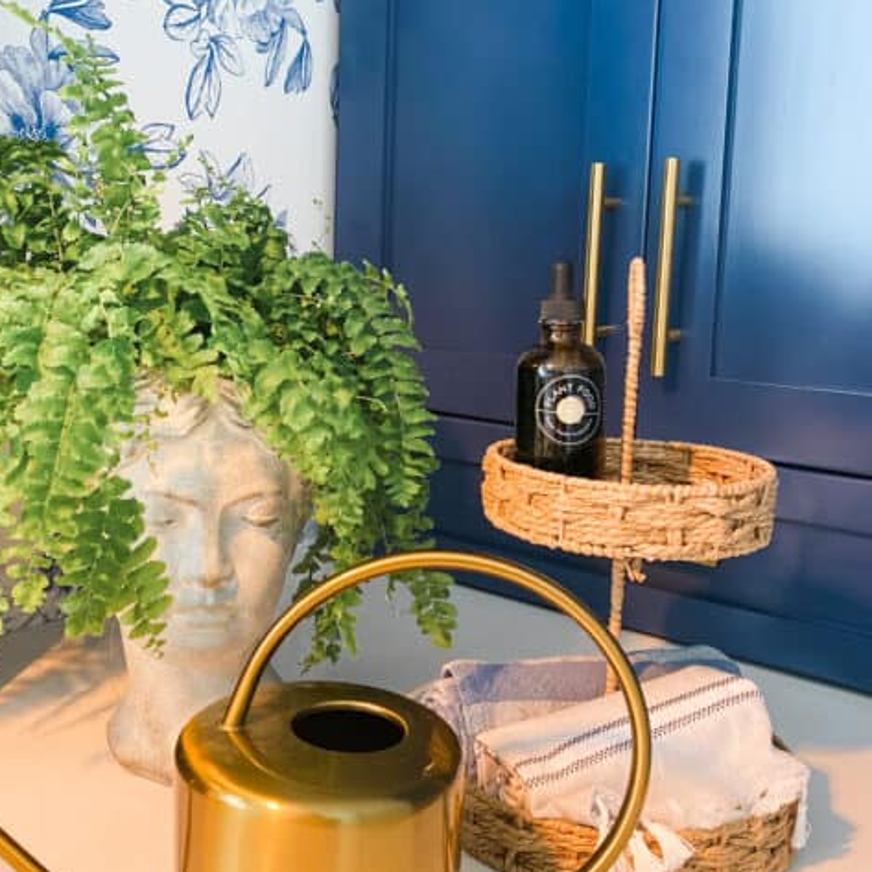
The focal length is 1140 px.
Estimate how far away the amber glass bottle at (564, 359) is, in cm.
88.0
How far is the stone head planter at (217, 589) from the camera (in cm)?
82.3
